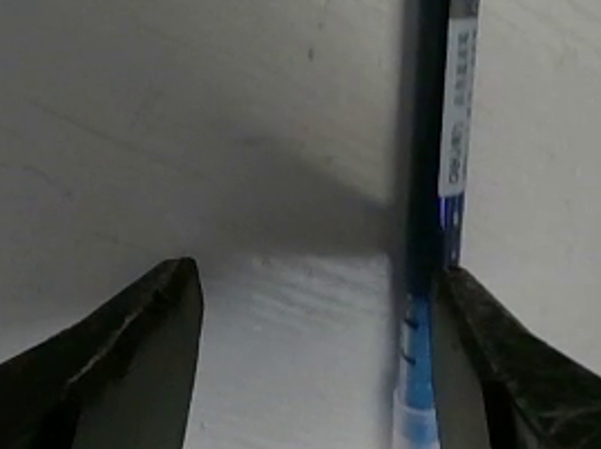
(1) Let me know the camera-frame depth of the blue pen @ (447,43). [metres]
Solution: 0.137 m
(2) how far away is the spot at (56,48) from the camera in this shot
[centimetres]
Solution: 13.1 cm
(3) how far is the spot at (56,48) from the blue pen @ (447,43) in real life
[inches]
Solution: 2.4 in
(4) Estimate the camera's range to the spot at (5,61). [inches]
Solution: 5.2 in
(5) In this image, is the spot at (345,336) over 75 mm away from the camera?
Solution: Yes
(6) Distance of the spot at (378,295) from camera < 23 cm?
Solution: Yes
